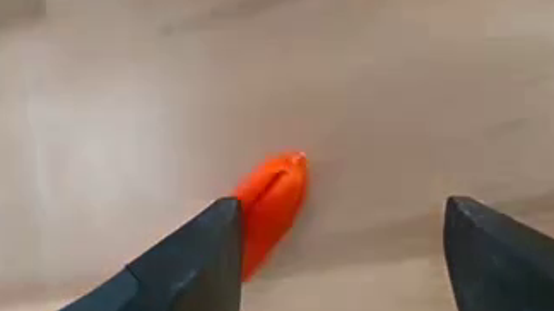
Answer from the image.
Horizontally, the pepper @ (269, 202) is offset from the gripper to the left.
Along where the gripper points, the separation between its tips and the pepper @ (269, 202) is 0.8 cm.
